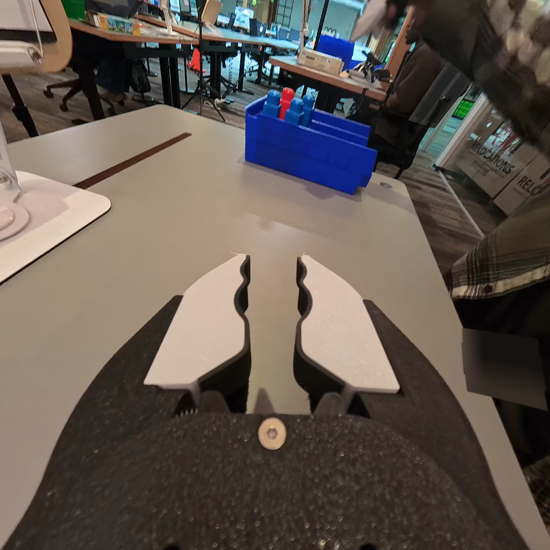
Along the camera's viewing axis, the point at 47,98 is 232.3 cm out.
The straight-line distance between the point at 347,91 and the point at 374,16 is 140.2 cm.
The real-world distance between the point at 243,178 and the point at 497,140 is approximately 402.8 cm.
